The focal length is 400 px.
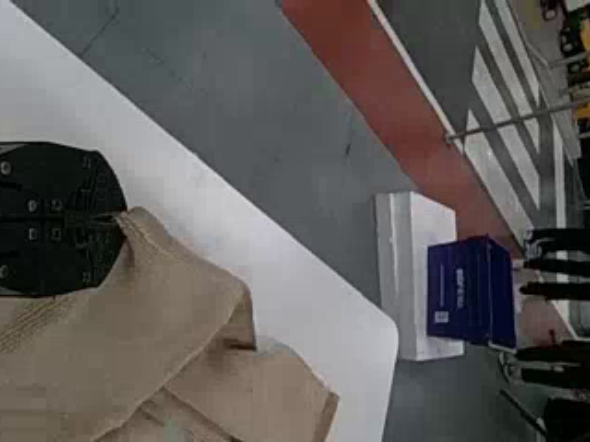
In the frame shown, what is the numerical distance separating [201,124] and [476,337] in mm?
1598

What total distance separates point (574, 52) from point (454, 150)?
5871 mm

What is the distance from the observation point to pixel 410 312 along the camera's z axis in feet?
7.061

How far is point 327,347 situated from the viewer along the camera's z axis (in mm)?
625

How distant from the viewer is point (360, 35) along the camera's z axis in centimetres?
251.3

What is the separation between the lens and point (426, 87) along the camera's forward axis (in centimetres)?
317.8

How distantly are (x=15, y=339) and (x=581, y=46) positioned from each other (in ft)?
30.237

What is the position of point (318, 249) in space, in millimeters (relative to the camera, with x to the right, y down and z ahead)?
(103, 135, 1912)

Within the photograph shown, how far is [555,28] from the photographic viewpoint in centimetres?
745.0

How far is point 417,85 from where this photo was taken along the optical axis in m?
3.048

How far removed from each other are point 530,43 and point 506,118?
7.675 feet

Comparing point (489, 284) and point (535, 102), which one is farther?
point (535, 102)

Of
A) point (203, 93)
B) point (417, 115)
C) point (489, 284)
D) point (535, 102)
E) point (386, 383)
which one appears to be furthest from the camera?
point (535, 102)

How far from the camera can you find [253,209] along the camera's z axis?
55.0 cm

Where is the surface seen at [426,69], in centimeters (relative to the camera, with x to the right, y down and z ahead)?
(102.8, -120.1, 323.1)

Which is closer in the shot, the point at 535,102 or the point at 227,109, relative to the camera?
the point at 227,109

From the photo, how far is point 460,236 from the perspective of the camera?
3.215 meters
